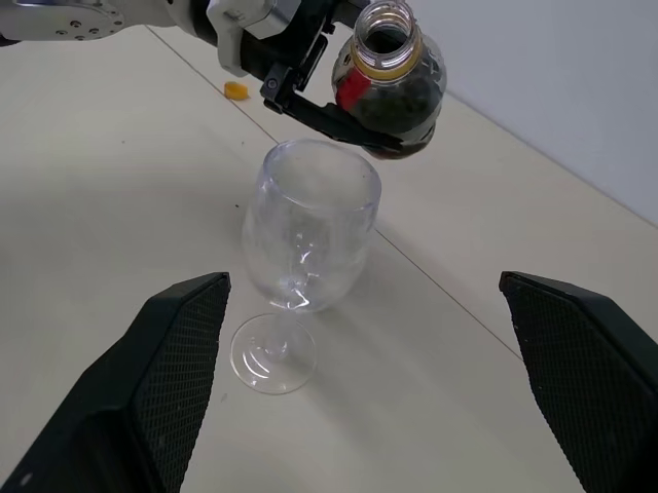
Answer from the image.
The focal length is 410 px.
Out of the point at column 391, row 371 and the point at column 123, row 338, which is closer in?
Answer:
Closer: the point at column 123, row 338
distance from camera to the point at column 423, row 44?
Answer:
Close to 20.5 cm.
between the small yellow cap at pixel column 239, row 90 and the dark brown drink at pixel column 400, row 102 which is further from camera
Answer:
That's the small yellow cap.
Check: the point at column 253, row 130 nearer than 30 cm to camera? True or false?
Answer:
false
